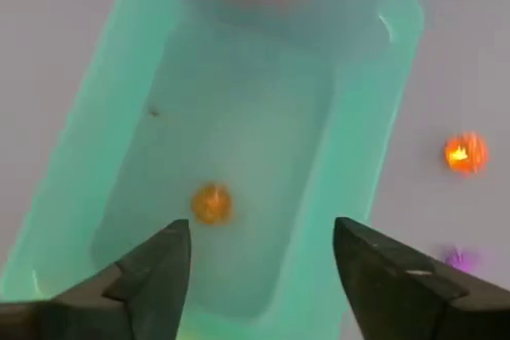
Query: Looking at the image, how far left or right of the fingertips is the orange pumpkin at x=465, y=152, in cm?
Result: right 13.7cm
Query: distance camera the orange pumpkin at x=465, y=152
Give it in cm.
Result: around 20.7cm
